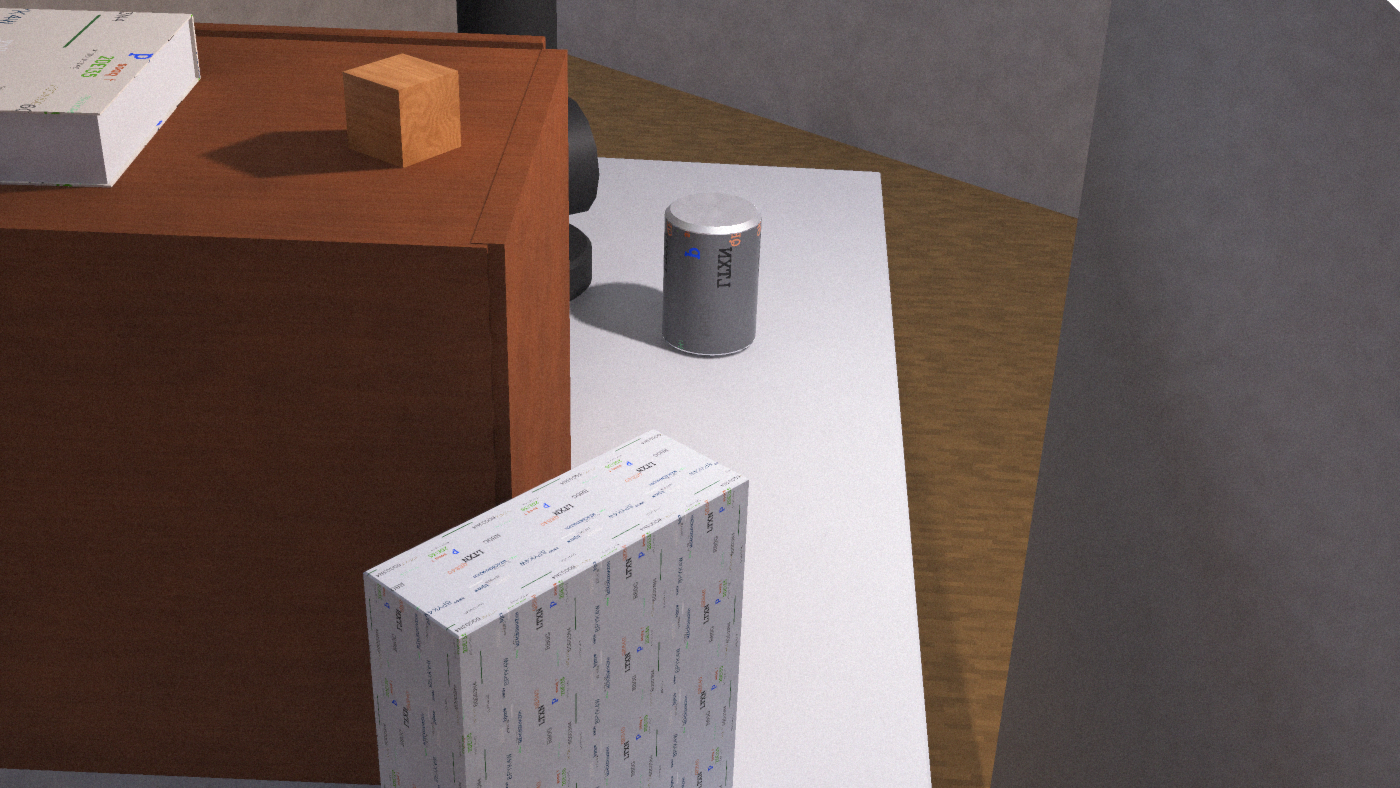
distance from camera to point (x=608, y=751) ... 74.2 centimeters.
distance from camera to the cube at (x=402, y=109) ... 77.4 centimeters.
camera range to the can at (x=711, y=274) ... 124.7 centimeters.
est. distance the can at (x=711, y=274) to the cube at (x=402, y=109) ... 49.7 centimeters.
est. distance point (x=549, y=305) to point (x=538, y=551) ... 24.9 centimeters.
